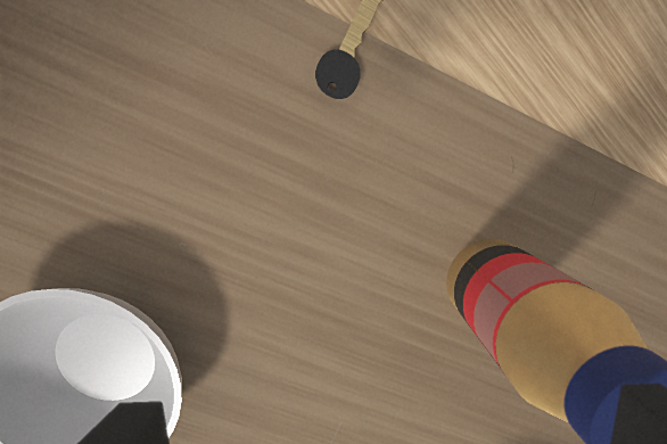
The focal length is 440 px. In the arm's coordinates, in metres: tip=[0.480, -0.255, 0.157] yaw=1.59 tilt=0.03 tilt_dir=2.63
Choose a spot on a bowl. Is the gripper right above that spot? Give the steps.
Bowl: pixel (76, 369)
Going straight down, the gripper lands at: (360, 262)
Gap right in the image ~ -0.141 m
Gap up in the image ~ -0.049 m
Image right, in the arm's axes = (cos(yaw), sin(yaw)) = (cos(1.59), sin(1.59)) = (-0.019, 1.000)
Image up, in the arm's axes = (-sin(yaw), cos(yaw)) = (-1.000, -0.019)
Move = gap right * image right + gap up * image up = -0.141 * (-0.019, 1.000) + (-0.049) * (-1.000, -0.019) = (0.052, -0.140) m
Target = tip + move = (0.480, -0.255) + (0.052, -0.140) = (0.532, -0.395) m
Length of the move = sqrt(0.052**2 + (-0.140)**2) = 0.149 m
Lined up (within 0.02 m)? 0.149 >= 0.02, so no
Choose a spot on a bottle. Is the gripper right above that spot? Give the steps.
Bottle: pixel (558, 339)
Going straight down, the gripper lands at: (360, 262)
Gap right in the image ~ 0.051 m
Gap up in the image ~ 0.000 m
Image right, in the arm's axes = (cos(yaw), sin(yaw)) = (cos(1.59), sin(1.59)) = (-0.019, 1.000)
Image up, in the arm's axes = (-sin(yaw), cos(yaw)) = (-1.000, -0.019)
Move = gap right * image right + gap up * image up = 0.051 * (-0.019, 1.000) + 0.000 * (-1.000, -0.019) = (-0.001, 0.051) m
Target = tip + move = (0.480, -0.255) + (-0.001, 0.051) = (0.479, -0.204) m
Length of the move = sqrt((-0.001)**2 + 0.051**2) = 0.051 m
Lined up (within 0.02 m)? 0.051 >= 0.02, so no
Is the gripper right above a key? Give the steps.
Key: pixel (343, 58)
Going straight down, the gripper lands at: (360, 262)
Gap right in the image ~ -0.006 m
Gap up in the image ~ 0.090 m
Image right, in the arm's axes = (cos(yaw), sin(yaw)) = (cos(1.59), sin(1.59)) = (-0.019, 1.000)
Image up, in the arm's axes = (-sin(yaw), cos(yaw)) = (-1.000, -0.019)
Move = gap right * image right + gap up * image up = -0.006 * (-0.019, 1.000) + 0.090 * (-1.000, -0.019) = (-0.090, -0.008) m
Target = tip + move = (0.480, -0.255) + (-0.090, -0.008) = (0.390, -0.263) m
Length of the move = sqrt((-0.090)**2 + (-0.008)**2) = 0.090 m
Lined up (within 0.02 m)? 0.090 >= 0.02, so no
